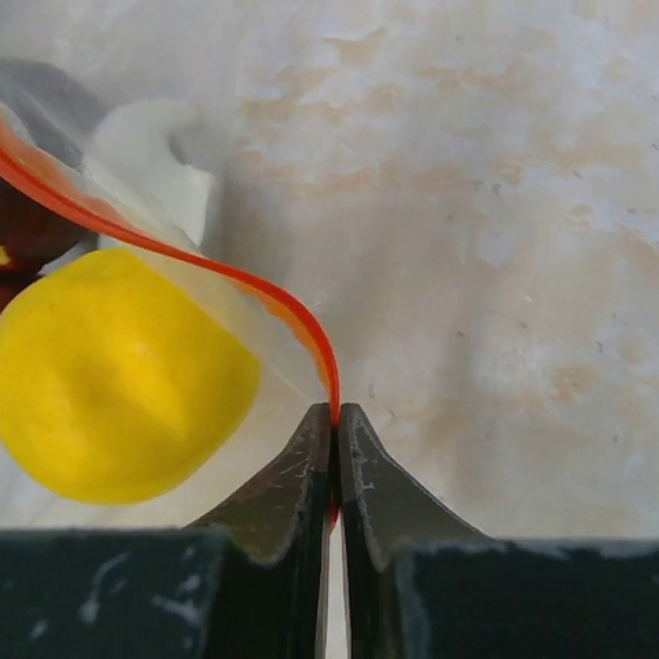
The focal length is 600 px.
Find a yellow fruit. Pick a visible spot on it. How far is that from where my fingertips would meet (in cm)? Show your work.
Where the fingertips would meet: at (337, 415), depth ≈ 14.9 cm
Yellow fruit: at (120, 380), depth ≈ 16.0 cm
Forward = object depth - fingertip depth = 16.0 - 14.9 = 1.1 cm
Right of the fingertips ≈ -5.9 cm
Down from the fingertips ≈ -0.8 cm
Distance = √(forward² + right² + down²) = √(1.1² + (-5.9)² + (-0.8)²) = 6.1 cm
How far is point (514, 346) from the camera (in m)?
0.21
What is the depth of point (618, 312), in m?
0.20
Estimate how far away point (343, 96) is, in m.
0.24
